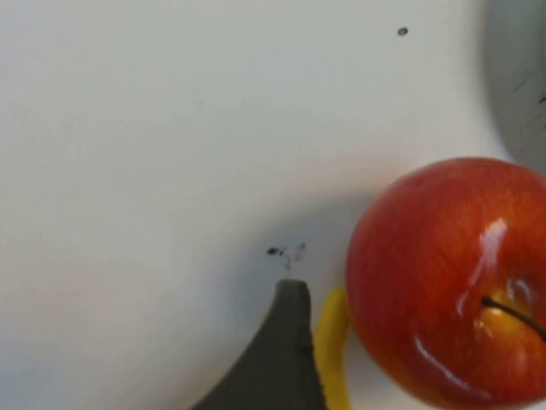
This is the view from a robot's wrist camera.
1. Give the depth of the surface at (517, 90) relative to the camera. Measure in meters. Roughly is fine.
Seen from the camera, the surface at (517, 90) lies at a depth of 0.21 m.
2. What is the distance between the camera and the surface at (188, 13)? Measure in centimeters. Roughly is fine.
The distance between the lens and the surface at (188, 13) is 22 cm.
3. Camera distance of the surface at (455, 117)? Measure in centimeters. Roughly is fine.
The z-distance from the camera to the surface at (455, 117) is 21 cm.
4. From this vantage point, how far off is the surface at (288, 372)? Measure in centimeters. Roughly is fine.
The surface at (288, 372) is at a depth of 7 cm.
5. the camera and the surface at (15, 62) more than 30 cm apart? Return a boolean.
false
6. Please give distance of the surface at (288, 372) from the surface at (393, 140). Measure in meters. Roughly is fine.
A string stretched from the surface at (288, 372) to the surface at (393, 140) would measure 0.16 m.
